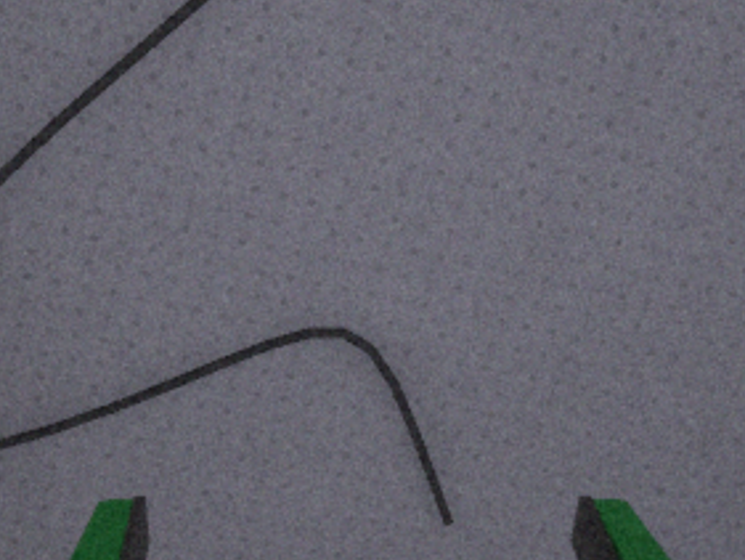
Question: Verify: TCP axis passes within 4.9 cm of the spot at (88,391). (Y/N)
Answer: N.

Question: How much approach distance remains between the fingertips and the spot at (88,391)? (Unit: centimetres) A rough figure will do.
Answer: Approximately 15 cm.

